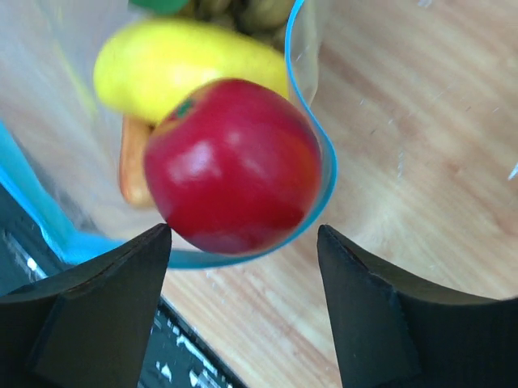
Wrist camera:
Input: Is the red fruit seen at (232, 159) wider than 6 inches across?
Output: No
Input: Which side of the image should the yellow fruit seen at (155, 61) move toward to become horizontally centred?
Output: Right
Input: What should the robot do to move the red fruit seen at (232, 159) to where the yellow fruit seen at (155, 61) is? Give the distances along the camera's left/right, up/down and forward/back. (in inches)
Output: 1.7 inches to the left, then 2.2 inches up, then 1.9 inches forward
